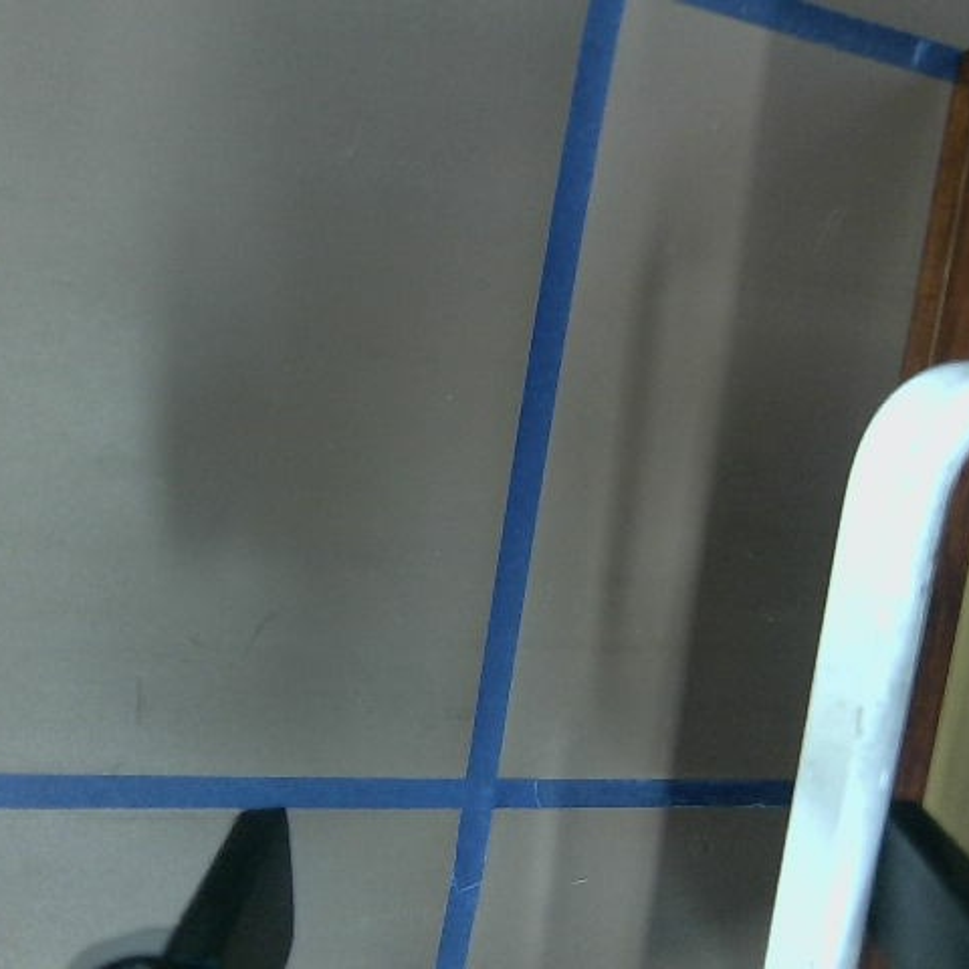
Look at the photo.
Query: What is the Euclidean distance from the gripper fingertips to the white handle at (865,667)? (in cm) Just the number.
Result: 5.7
